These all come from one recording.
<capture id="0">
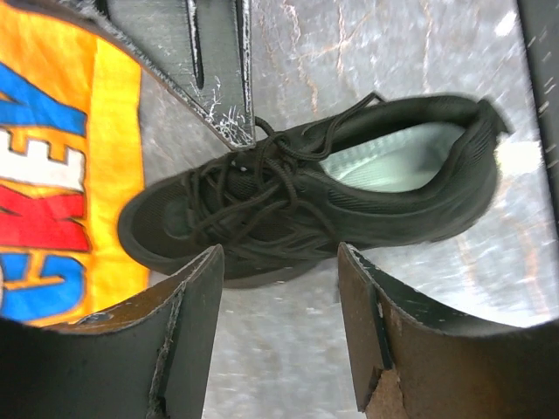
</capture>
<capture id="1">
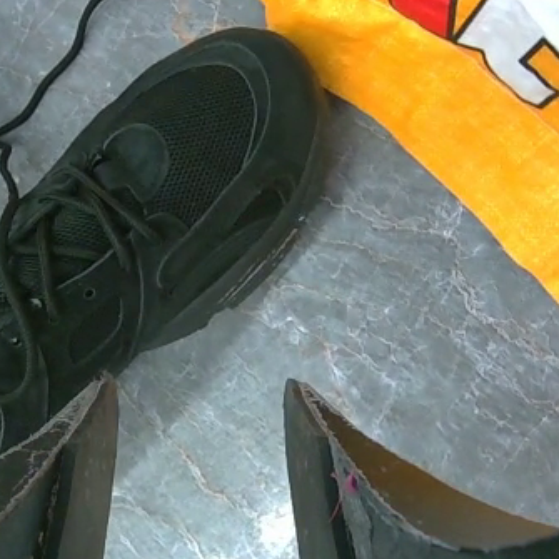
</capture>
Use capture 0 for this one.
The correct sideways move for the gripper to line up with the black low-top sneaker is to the right.
